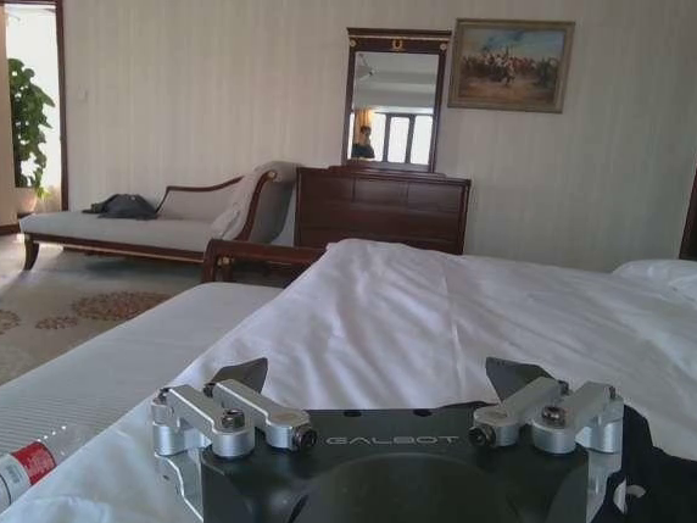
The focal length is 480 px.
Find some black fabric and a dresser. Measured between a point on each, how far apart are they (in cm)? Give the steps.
Black fabric: at (121, 205), depth ~ 366.5 cm
Dresser: at (416, 209), depth ~ 319.7 cm
Difference across the image ~ 220.3 cm
Depth difference = 366.5 - 319.7 = 46.8 cm
Total distance = sqrt(difference across the image**2 + depth difference**2) = sqrt(220.3**2 + 46.8**2) = 225.2 cm
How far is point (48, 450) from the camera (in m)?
0.62
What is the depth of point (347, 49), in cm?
356.1
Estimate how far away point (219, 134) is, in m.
3.81
